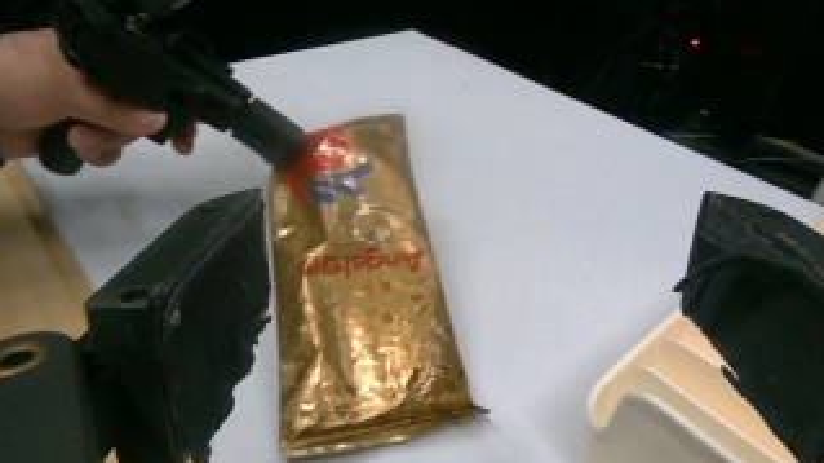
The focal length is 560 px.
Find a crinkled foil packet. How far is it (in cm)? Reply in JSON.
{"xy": [373, 376], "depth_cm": 26.1}
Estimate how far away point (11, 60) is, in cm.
28.0
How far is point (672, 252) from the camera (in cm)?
40.0
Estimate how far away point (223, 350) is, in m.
0.08
